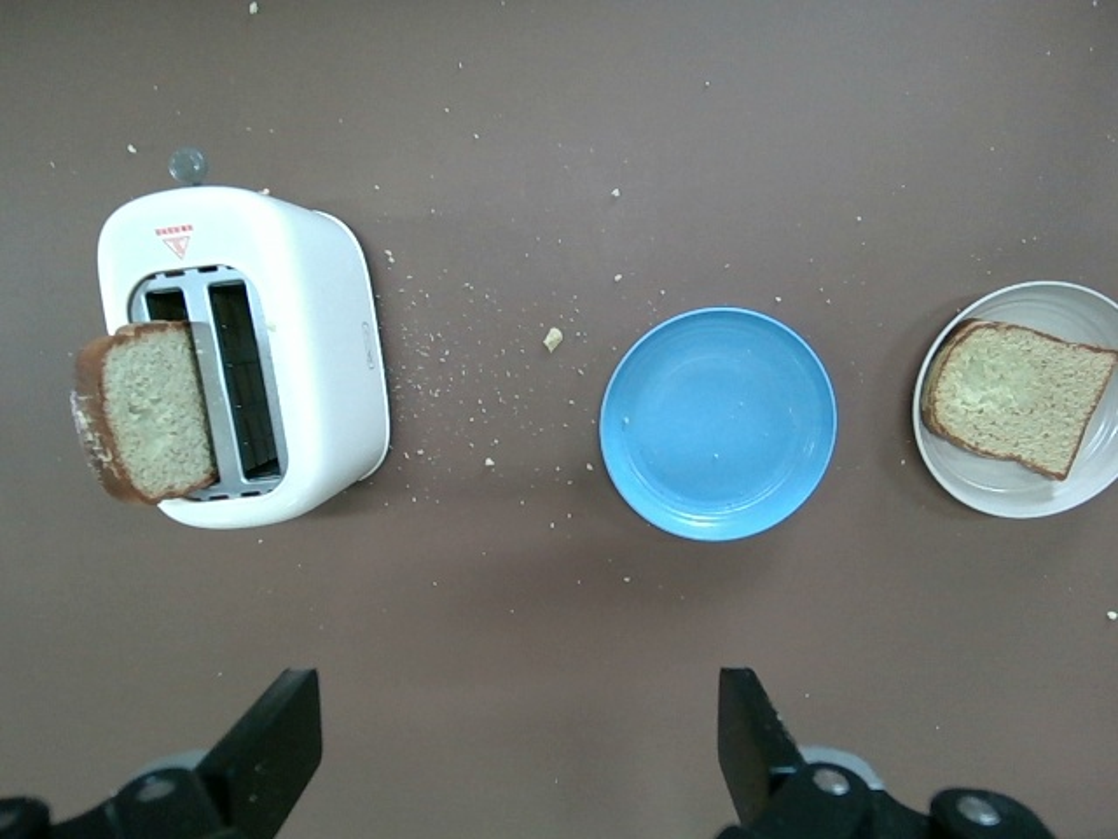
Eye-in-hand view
If you kept only the pixel columns with index above width / 2, would the toaster still be visible?
no
To fix the centring error on the toaster, should the camera be rotated left or right?
left
